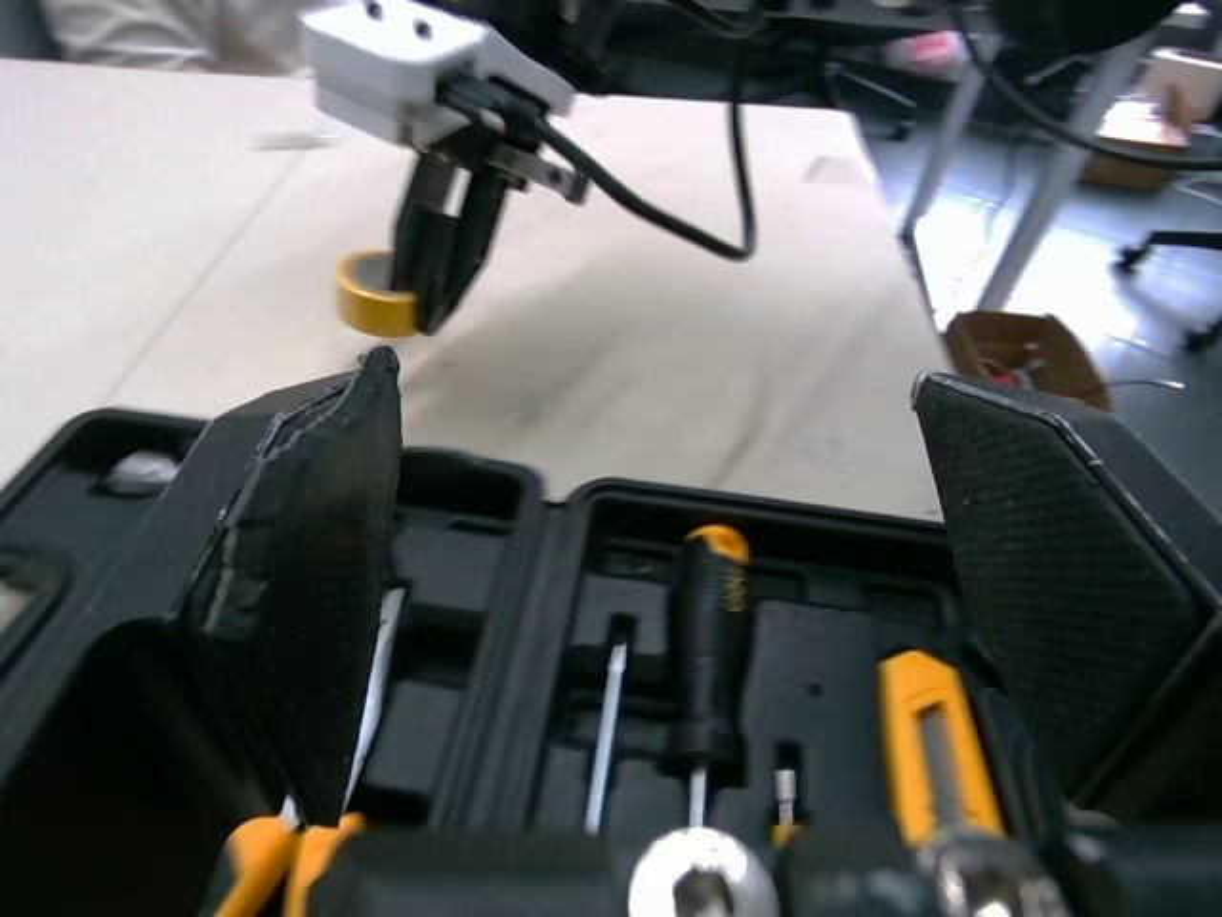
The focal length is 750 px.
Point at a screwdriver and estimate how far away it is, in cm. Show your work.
Pixel: (711, 616)
Edge pixels: (674, 676), (743, 676)
Apparent size = 743 - 674 = 69 px
True size ≈ 2.2 cm
Distance from the camera = focal length · true size / apparent size = 750 · 2.2 / 69 = 23.9 cm
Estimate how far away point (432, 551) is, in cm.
25.9
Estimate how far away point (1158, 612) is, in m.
0.058
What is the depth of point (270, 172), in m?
0.566
